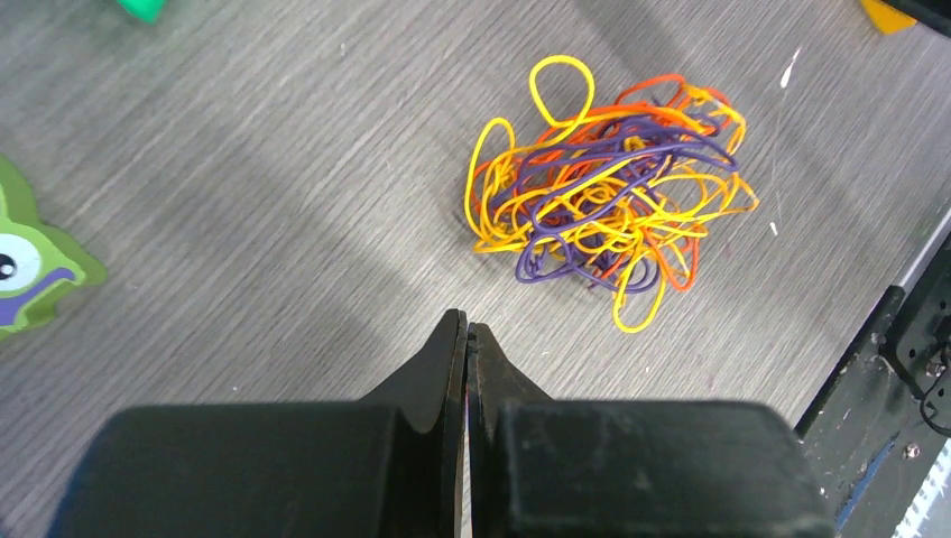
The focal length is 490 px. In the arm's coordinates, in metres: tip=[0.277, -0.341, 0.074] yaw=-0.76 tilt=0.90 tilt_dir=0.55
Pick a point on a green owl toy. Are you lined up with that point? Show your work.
Green owl toy: pixel (47, 266)
Where the gripper would land if lowered vertically: (423, 311)
Gap right in the picture ≈ -0.124 m
Gap up in the picture ≈ 0.020 m
Picture right, in the arm's axes = (cos(yaw), sin(yaw)) = (cos(-0.76), sin(-0.76)) = (0.725, -0.689)
Picture up, in the arm's axes = (-sin(yaw), cos(yaw)) = (0.689, 0.725)
Move = gap right * picture right + gap up * picture up = -0.124 * (0.725, -0.689) + 0.020 * (0.689, 0.725) = (-0.076, 0.100) m
New position = tip + move = (0.277, -0.341) + (-0.076, 0.100) = (0.201, -0.241) m
Length of the move = sqrt((-0.076)^2 + 0.100^2) = 0.126 m
Lined up (within 0.02 m)? 0.126 >= 0.02, so no
